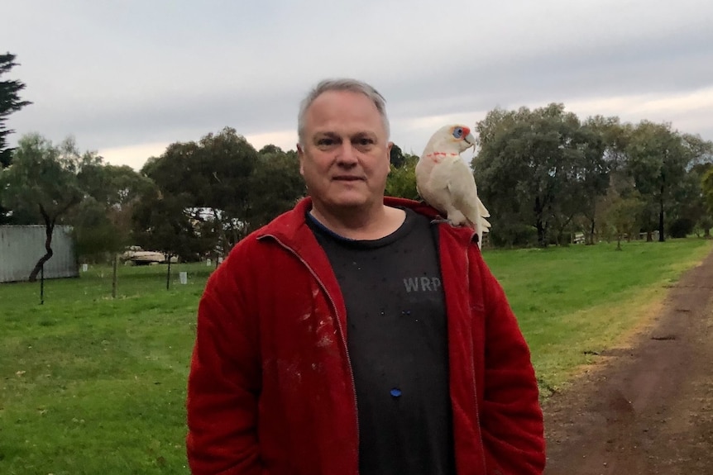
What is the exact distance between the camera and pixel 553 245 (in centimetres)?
4222

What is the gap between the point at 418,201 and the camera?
7.46ft

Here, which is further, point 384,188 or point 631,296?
point 631,296

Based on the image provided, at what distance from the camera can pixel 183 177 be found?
1130 inches

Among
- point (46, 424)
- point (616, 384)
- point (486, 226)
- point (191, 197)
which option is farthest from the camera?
point (191, 197)

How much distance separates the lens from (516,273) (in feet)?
72.4

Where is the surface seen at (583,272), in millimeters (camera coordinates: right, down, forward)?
(7348, 1124, 21469)

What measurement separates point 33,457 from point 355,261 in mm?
4457

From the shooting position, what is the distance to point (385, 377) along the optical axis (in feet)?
5.91

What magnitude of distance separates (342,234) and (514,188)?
38.9 m

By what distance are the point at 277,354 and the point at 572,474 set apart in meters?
3.84

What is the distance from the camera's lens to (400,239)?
6.46 ft

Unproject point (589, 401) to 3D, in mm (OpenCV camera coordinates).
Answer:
(2328, 1646, 6633)

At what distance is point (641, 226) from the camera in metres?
44.9

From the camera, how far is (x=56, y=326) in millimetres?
11594

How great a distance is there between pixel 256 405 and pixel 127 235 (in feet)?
97.0

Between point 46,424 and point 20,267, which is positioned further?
point 20,267

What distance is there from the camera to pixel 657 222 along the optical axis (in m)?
46.0

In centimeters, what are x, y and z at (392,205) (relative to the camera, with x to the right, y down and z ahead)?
(12, -11, 221)

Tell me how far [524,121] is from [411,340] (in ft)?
135

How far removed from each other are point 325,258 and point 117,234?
96.2 ft

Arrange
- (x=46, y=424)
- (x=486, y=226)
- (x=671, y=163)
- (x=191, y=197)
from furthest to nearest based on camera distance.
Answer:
1. (x=671, y=163)
2. (x=191, y=197)
3. (x=46, y=424)
4. (x=486, y=226)

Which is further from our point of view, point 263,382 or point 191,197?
point 191,197
